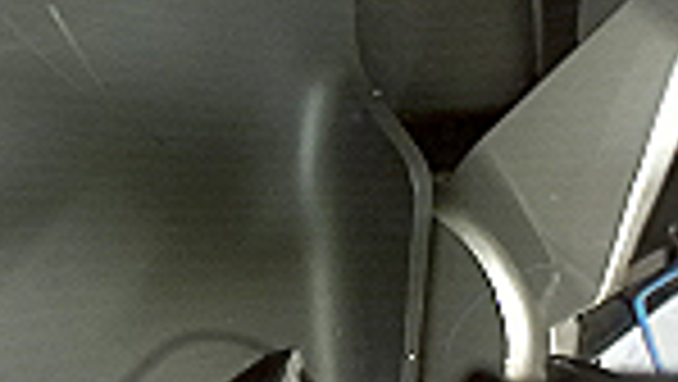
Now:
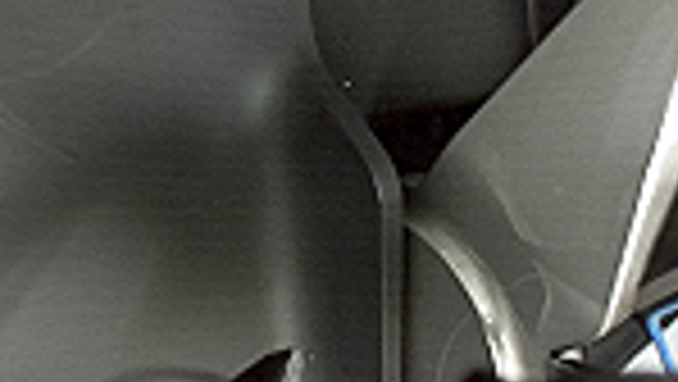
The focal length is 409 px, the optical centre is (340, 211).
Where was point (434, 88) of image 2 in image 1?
[451, 98]
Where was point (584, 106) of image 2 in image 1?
[590, 121]
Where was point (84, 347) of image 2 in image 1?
[157, 308]
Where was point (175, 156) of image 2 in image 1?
[241, 148]
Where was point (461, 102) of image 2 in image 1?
[474, 111]
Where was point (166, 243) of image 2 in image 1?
[228, 222]
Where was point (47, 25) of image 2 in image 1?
[151, 34]
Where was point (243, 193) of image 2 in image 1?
[293, 182]
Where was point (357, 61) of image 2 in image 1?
[386, 71]
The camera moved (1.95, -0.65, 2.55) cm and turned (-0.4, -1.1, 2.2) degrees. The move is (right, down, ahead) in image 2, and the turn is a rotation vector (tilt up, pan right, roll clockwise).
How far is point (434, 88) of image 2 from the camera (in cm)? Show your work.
Same point in image 1: (451, 98)
Lens distortion: small
Without the rotation = (451, 98) rotated by (0.4, 1.1, -2.2) degrees = (455, 90)
Parallax in x = 455 - 434 = 21 px
Pixels from centre = 455 - 340 = 115 px
Depth = (focal length * move right - pixels from centre * move ahead) / parallax = (409 * 1.95 - 115 * 2.55) / 21 = (797.55 - 293.25) / 21 = 504.3 / 21 = 24.0 cm
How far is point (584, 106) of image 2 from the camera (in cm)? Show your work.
Same point in image 1: (590, 121)
Lens distortion: small
Without the rotation = (590, 121) rotated by (0.4, 1.1, -2.2) degrees = (598, 107)
Parallax in x = 598 - 584 = 14 px
Pixels from centre = 598 - 340 = 258 px
Depth = (focal length * move right - pixels from centre * move ahead) / parallax = (409 * 1.95 - 258 * 2.55) / 14 = (797.55 - 657.9) / 14 = 139.65 / 14 = 10.0 cm
